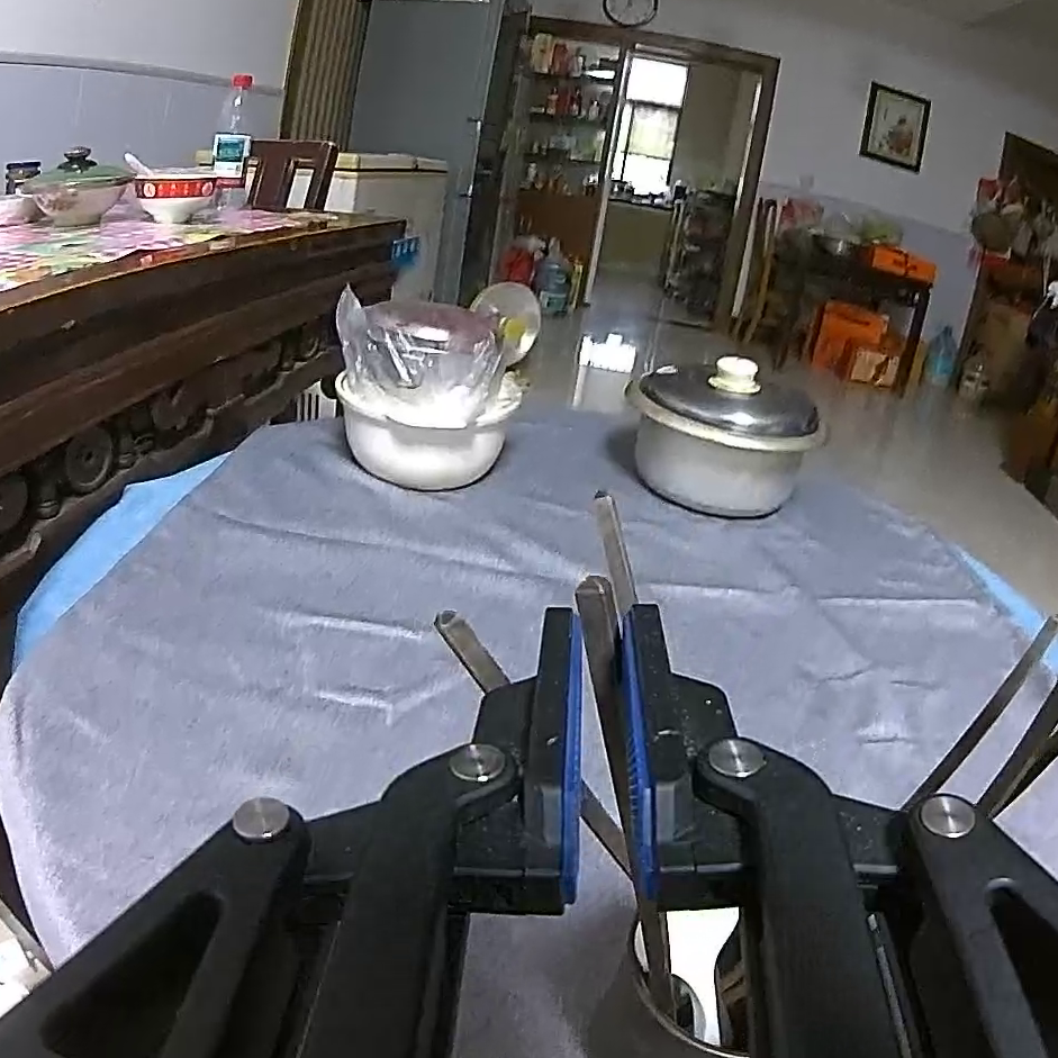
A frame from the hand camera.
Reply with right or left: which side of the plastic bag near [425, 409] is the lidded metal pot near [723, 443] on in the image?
right
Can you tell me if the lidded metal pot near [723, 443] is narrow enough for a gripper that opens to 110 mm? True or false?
False
